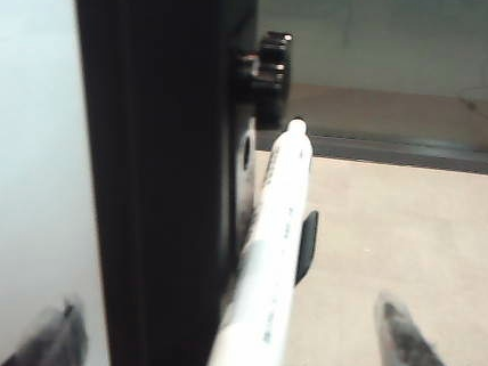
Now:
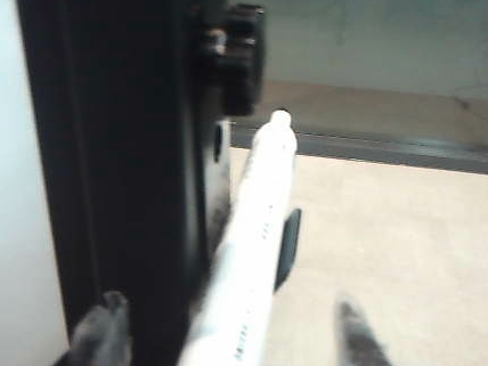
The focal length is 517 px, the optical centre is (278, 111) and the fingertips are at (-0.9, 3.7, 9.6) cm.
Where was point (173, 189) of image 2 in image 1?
[211, 195]
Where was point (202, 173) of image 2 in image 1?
[234, 181]
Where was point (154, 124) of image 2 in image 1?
[197, 139]
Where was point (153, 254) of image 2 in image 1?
[190, 252]
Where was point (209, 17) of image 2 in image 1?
[244, 44]
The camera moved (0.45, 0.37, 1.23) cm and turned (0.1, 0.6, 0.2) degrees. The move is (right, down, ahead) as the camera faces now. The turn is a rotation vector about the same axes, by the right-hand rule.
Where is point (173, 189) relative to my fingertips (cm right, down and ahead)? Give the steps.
Match in image 1: (211, 195)
Lens distortion: small
Corrected for the turn = (211, 195) rotated by (-0.1, -0.6, -0.2) degrees = (206, 196)
Parallax in x = 206 − 173 = 33 px
Pixels from centre = 206 − 278 = -72 px
Depth = (focal length × move right − pixels from centre × move ahead) ÷ parallax = (517 × 0.45 − (-72) × 1.23) ÷ 33 = (232.65 − (-88.56)) ÷ 33 = 321.21 ÷ 33 = 9.7 cm
Right of the camera = (x − centre x) × depth ÷ focal length = (173 − 278) × 9.7 ÷ 517 = -2.0 cm
Down from the camera = (y − centre y) × depth ÷ focal length = (189 − 111) × 9.7 ÷ 517 = 1.5 cm
From the fingertips = (right, down, depth) − fingertips = (-2.0, 1.5, 9.7) − (-0.9, 3.7, 9.6) = (-1.1, -2.2, 0.1) cm
Is that point where the fingertips would close? no
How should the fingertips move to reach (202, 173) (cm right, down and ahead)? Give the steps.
Match in image 1: (234, 181)
Lens distortion: small
Corrected for the turn = (234, 181) rotated by (-0.1, -0.6, -0.2) degrees = (229, 182)
Parallax in x = 229 − 202 = 27 px
Pixels from centre = 229 − 278 = -49 px
Depth = (focal length × move right − pixels from centre × move ahead) ÷ parallax = (517 × 0.45 − (-49) × 1.23) ÷ 27 = (232.65 − (-60.27)) ÷ 27 = 292.92 ÷ 27 = 10.8 cm
Right of the camera = (x − centre x) × depth ÷ focal length = (202 − 278) × 10.8 ÷ 517 = -1.6 cm
Down from the camera = (y − centre y) × depth ÷ focal length = (173 − 111) × 10.8 ÷ 517 = 1.3 cm
From the fingertips = (right, down, depth) − fingertips = (-1.6, 1.3, 10.8) − (-0.9, 3.7, 9.6) = (-0.7, -2.4, 1.2) cm
Is that point where the fingertips would close? no
